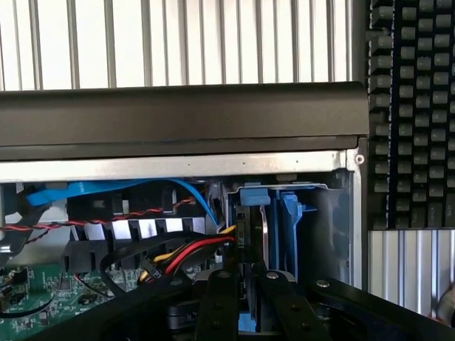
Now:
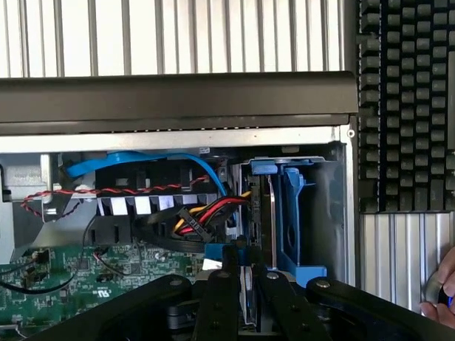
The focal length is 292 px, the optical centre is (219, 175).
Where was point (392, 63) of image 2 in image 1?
[406, 62]
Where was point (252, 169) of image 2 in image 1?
[240, 199]
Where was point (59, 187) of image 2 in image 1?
[17, 218]
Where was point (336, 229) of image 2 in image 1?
[340, 264]
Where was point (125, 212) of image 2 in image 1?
[102, 237]
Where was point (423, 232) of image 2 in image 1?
[436, 249]
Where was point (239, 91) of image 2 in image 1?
[225, 108]
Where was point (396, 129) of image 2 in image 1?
[409, 138]
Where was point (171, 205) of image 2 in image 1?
[153, 230]
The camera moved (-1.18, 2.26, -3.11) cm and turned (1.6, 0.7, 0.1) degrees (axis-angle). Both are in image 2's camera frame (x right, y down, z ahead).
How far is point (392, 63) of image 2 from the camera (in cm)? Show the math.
Same point in image 1: (406, 62)
Lens distortion: small
Without the rotation = (406, 62) rotated by (-1.6, -0.7, -0.1) degrees = (399, 72)
Parallax in y = 72 - 63 = 9 px, too small to triangulate
Estimated depth ≈ 32.9 cm
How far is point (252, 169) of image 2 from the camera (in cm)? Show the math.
Same point in image 1: (240, 199)
Lens distortion: small
Without the rotation = (240, 199) rotated by (-1.6, -0.7, -0.1) degrees = (237, 207)
Parallax in y = 207 - 169 = 38 px
Pixels from centre = 207 - 175 = 32 px
Depth = (focal length · move down - pixels from centre · move ahead) / parallax = (292 · 2.26 - 32 · (-3.11)) / 38 = (659.92 - (-99.52)) / 38 = 759.44 / 38 = 20.0 cm
